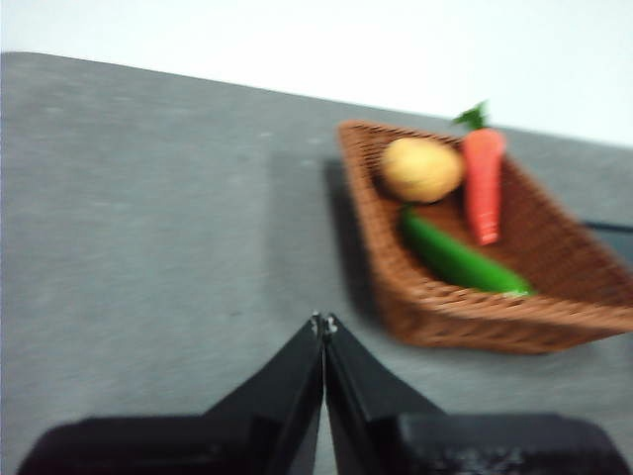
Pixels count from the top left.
What is the remaining forward travel for the fingers to reach the wicker basket at column 465, row 317?
=> 10.8 centimetres
How should I move, left or right, to get my gripper in line with the wicker basket at column 465, row 317?
=> right
Could you estimate how far the potato at column 422, row 168 is from the fingertips of the gripper?
=> 31.3 centimetres
